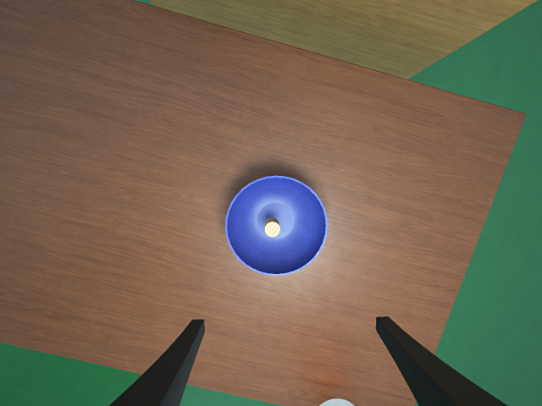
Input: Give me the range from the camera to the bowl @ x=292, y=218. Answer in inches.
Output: 18.4 in
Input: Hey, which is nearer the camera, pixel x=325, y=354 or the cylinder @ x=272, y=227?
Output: the cylinder @ x=272, y=227
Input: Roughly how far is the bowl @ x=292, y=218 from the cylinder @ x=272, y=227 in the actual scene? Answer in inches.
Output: 2.1 in
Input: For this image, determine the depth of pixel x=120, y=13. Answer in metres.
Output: 0.423 m
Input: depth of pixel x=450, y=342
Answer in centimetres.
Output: 130.1 cm
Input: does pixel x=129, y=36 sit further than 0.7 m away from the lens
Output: no
